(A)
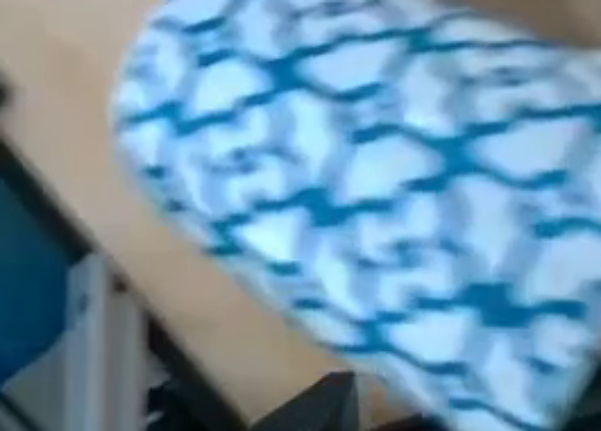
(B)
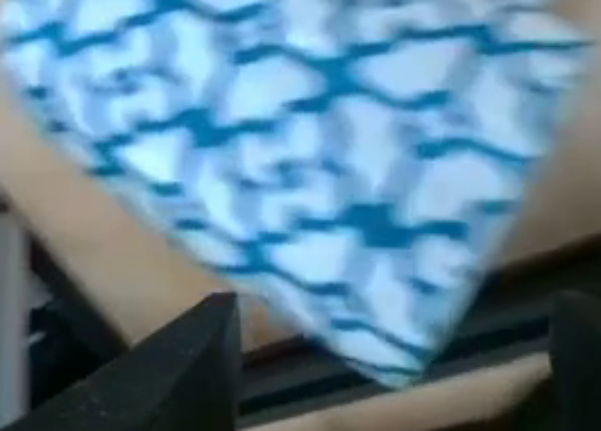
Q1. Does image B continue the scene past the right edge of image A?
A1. yes

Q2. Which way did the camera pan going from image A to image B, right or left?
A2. right

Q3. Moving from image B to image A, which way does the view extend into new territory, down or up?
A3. up

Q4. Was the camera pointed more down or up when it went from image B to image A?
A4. up

